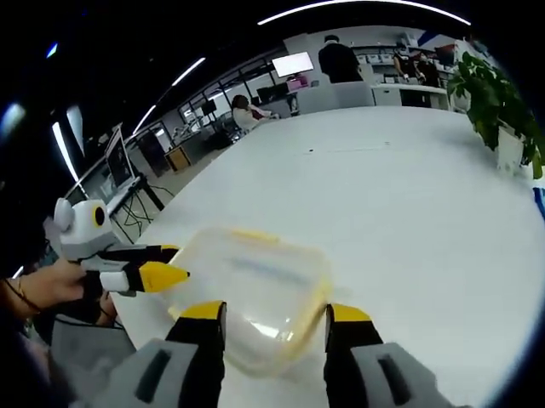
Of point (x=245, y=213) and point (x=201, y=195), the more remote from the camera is point (x=201, y=195).
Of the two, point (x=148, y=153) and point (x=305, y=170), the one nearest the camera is point (x=305, y=170).
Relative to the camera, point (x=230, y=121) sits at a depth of 3.78 m.
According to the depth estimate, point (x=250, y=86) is 3.79 m from the camera.
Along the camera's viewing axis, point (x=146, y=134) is 3.87 m out.
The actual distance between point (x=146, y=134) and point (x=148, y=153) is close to 0.61 m.
